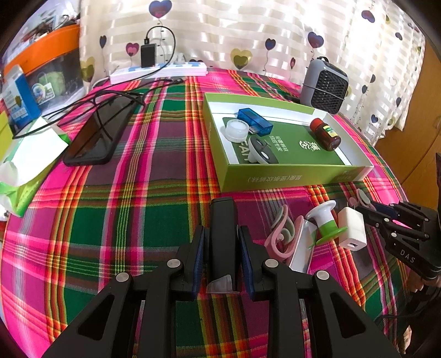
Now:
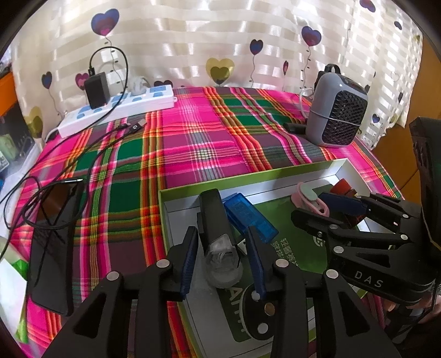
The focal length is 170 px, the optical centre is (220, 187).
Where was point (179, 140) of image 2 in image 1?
[211, 89]
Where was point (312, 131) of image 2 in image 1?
[304, 99]
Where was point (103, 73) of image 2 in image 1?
[155, 44]
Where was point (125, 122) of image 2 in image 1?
[169, 78]
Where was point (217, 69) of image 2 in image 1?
[238, 57]
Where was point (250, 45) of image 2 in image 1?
[265, 42]
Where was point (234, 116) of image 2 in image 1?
[248, 86]
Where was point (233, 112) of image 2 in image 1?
[248, 84]
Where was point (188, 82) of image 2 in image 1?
[216, 63]
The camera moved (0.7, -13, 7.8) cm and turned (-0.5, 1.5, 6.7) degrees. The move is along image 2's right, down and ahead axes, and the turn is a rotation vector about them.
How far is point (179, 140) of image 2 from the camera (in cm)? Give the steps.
In image 1: (211, 89)
Lens distortion: too large to triangulate
Estimated depth ≈ 22.2 cm
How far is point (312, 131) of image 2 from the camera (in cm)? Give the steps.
In image 1: (304, 99)
Lens distortion: too large to triangulate
Estimated depth ≈ 23.2 cm
